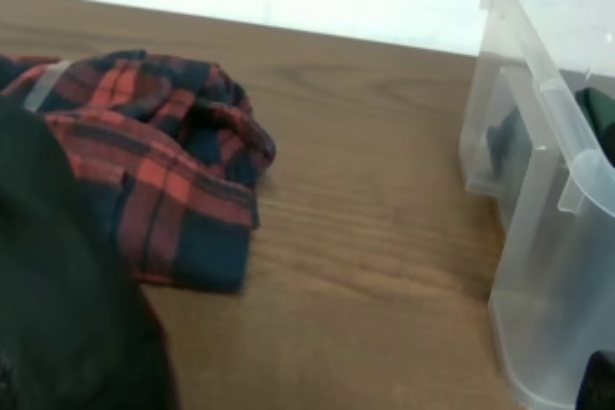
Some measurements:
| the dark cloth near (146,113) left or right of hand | Left. |
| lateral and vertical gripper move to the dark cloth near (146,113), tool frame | Left by 79 mm; down by 43 mm. |
